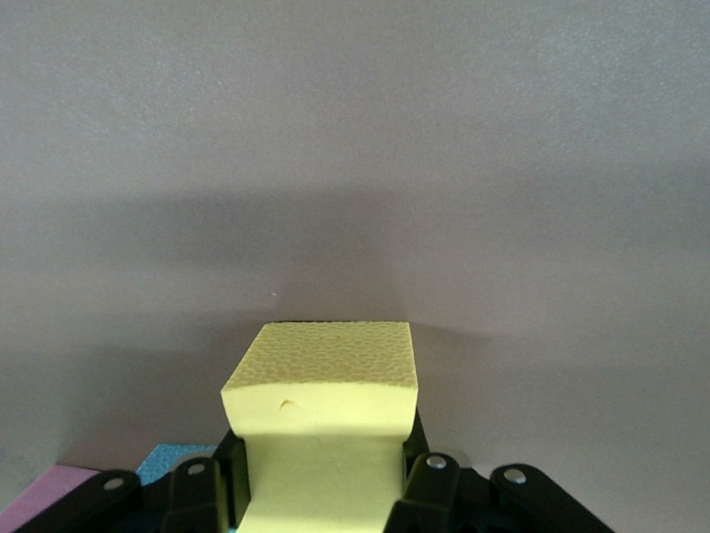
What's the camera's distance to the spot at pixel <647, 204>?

15.5 centimetres

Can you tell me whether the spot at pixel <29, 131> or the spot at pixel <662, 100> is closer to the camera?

the spot at pixel <662, 100>

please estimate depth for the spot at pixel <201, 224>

17.7 centimetres

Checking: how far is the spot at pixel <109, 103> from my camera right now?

16.8 centimetres

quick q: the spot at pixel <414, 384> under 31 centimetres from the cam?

yes

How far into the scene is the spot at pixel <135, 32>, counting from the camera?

16.0 centimetres

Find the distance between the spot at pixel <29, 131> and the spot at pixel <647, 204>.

24.4 centimetres

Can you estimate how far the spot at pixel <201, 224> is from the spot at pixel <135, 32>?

7.5 centimetres

